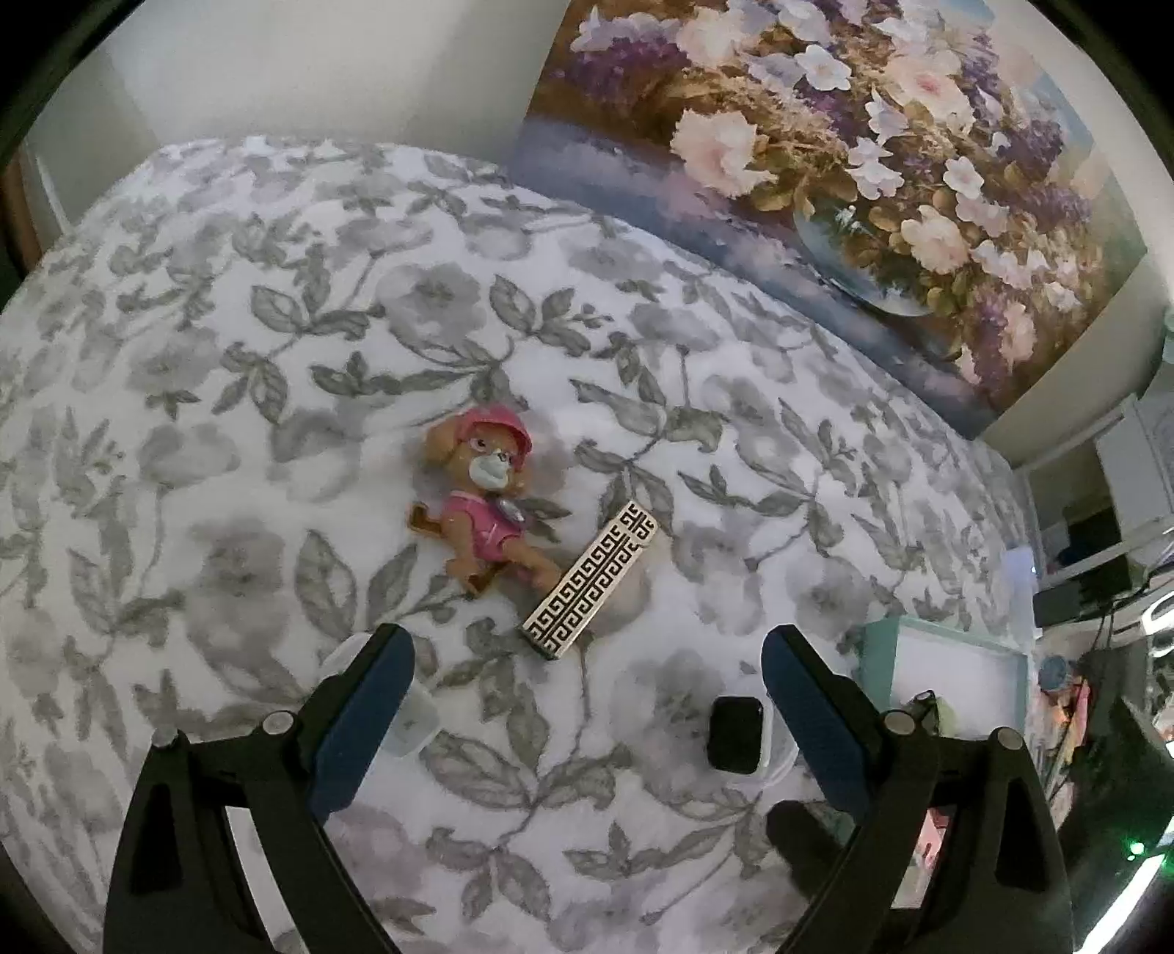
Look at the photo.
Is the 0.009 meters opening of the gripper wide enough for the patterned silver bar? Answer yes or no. No.
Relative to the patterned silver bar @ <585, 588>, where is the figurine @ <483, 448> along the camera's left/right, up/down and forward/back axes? Left by 0.041 meters, up by 0.058 meters, back by 0.008 meters.
